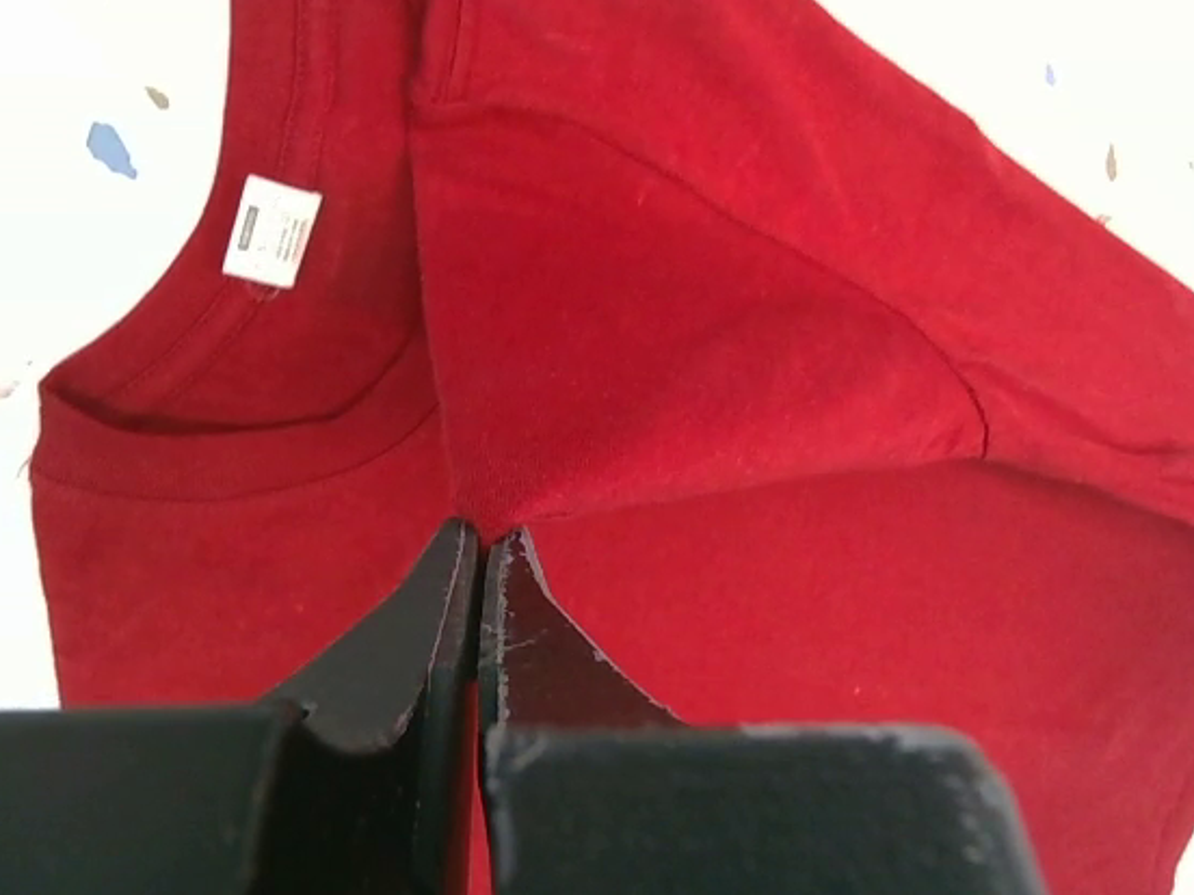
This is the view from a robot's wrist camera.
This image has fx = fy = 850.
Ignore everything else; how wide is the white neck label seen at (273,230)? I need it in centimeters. It measures about 1.9 centimeters.
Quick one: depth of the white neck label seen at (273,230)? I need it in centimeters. It's roughly 22.5 centimeters from the lens.
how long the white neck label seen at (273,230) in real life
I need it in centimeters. I make the white neck label seen at (273,230) about 2.7 centimeters.
